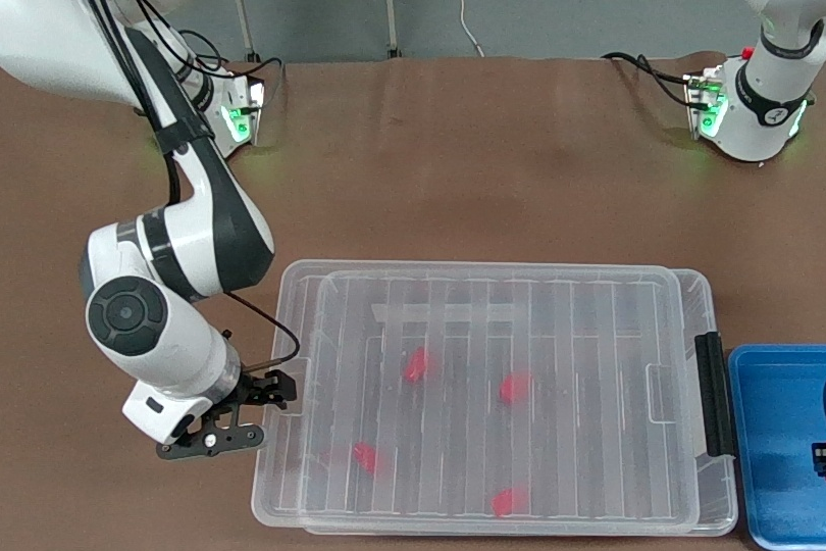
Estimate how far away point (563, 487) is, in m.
0.89
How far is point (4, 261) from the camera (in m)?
1.24
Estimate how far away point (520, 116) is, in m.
1.32
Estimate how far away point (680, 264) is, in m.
1.21
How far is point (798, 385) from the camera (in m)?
1.13
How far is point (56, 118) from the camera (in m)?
1.34
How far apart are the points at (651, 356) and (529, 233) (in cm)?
39.7
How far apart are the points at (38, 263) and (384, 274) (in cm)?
70.6
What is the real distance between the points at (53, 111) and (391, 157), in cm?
69.7
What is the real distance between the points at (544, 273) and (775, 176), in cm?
58.8
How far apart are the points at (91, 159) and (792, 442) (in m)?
1.39
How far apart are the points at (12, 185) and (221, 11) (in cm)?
158.1
